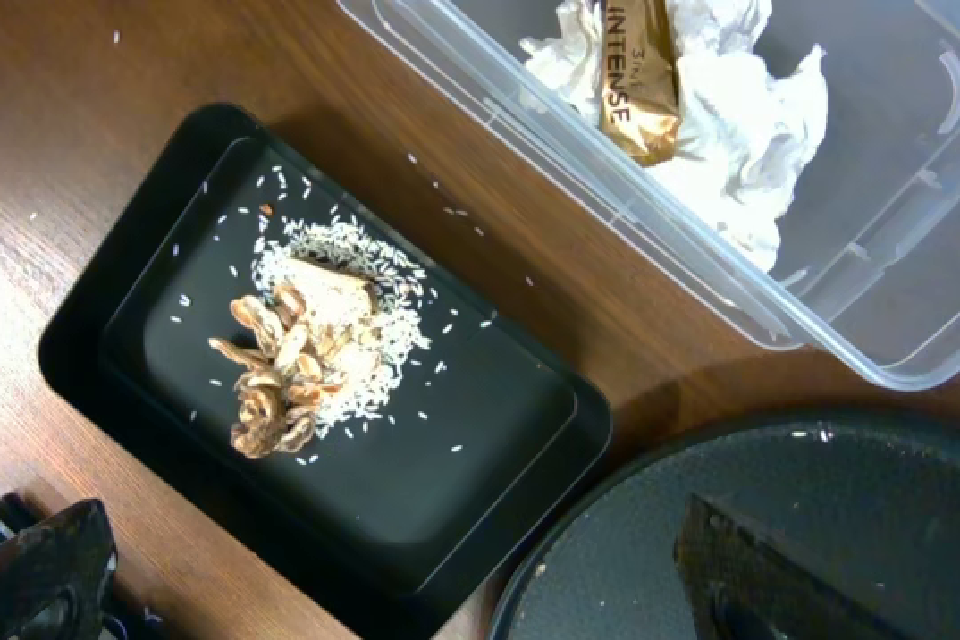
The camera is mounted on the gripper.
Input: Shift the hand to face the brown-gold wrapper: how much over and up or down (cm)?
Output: 11.4 cm to the right and 6.3 cm up
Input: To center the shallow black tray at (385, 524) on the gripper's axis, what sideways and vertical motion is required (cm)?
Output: 0.9 cm to the left and 18.8 cm down
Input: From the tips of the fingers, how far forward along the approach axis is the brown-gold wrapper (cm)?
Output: 23.0 cm
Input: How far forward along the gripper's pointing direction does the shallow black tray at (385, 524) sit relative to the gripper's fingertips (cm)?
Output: 18.8 cm
